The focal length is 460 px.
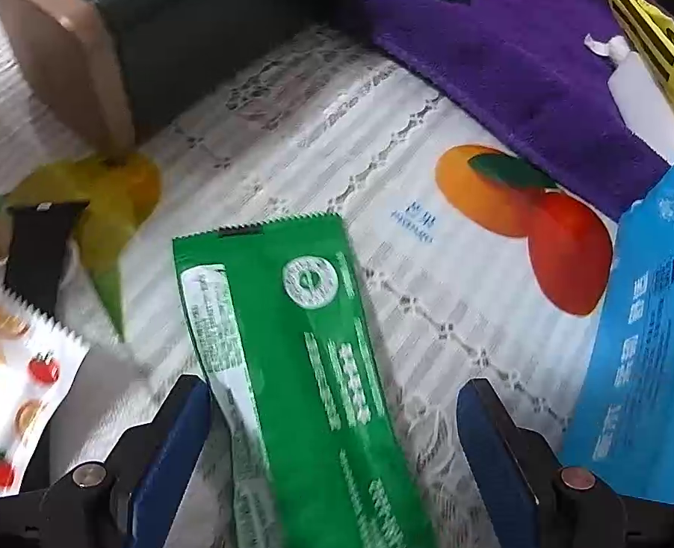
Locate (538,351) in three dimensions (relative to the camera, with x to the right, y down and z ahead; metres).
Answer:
(0.069, 0.027, 0.145)

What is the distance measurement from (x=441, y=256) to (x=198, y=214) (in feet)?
0.27

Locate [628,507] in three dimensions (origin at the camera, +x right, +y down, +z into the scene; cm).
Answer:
(5.7, 4.5, 6.8)

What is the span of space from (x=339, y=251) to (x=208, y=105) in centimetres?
8.0

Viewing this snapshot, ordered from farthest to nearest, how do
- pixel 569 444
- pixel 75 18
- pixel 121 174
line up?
pixel 121 174 → pixel 569 444 → pixel 75 18

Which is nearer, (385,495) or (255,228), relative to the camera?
(385,495)

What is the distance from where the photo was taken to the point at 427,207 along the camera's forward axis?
160 millimetres

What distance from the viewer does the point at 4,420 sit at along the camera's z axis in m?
0.10

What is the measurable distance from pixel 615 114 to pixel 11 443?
290mm

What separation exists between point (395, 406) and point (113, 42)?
0.13 metres

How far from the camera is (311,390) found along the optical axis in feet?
0.40

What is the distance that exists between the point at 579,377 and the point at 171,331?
136 millimetres

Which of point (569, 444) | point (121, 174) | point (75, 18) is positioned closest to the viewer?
point (75, 18)

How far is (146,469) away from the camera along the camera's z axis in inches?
3.00

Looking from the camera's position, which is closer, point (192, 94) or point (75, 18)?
point (75, 18)

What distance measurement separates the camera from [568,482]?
0.234ft

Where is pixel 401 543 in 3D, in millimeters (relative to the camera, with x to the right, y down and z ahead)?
(18, 73, 109)

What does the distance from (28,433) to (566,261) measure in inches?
7.37

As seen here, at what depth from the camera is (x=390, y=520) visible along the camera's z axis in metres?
0.11

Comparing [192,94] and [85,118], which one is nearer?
[85,118]

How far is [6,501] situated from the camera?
2.47 inches

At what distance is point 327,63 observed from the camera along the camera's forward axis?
18.3 cm

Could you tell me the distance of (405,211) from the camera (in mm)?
158
